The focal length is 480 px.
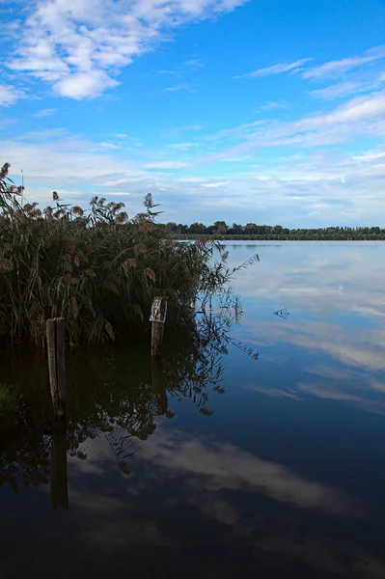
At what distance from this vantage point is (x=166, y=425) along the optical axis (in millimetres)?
6250

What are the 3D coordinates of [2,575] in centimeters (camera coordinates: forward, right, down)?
(344, -135, 204)

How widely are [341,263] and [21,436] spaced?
32542 mm

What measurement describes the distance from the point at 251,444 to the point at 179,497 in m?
1.36

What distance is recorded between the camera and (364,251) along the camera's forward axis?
54812 mm

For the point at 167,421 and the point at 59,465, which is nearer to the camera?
the point at 59,465

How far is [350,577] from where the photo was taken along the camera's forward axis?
134 inches

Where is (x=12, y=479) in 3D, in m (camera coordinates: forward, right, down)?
(4.77, -1.78, 1.87)

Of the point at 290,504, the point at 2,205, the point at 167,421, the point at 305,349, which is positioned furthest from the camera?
the point at 305,349

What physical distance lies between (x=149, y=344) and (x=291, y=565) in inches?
279

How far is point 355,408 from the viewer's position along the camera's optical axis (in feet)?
21.7

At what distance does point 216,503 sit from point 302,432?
1.88 metres

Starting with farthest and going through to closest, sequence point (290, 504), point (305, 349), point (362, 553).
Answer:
point (305, 349)
point (290, 504)
point (362, 553)

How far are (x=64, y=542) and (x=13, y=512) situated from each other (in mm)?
669

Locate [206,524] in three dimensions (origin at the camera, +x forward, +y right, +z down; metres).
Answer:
(4.02, 0.11, 1.96)

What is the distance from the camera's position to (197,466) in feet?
16.6

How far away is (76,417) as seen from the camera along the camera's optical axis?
6.42 m

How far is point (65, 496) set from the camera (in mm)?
4516

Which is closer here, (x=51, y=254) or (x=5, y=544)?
(x=5, y=544)

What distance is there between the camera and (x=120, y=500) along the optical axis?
4414 millimetres

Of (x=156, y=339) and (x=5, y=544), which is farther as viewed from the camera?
(x=156, y=339)

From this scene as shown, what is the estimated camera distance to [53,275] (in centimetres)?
919

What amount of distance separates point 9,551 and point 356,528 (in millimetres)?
2755
